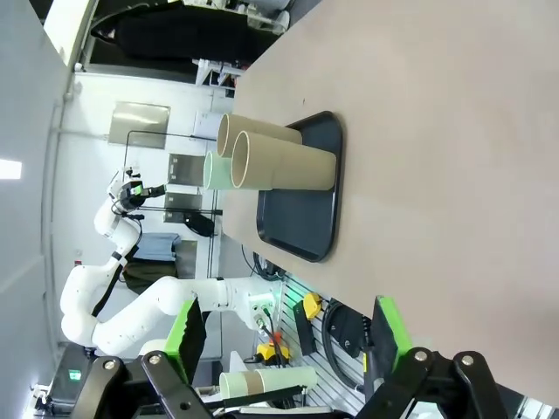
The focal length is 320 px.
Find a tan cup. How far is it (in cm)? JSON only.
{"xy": [266, 163], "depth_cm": 44.2}
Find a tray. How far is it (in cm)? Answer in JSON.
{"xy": [295, 220], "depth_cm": 63.4}
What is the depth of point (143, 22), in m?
1.867
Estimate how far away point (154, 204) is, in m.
4.097
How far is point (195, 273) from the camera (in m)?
4.423
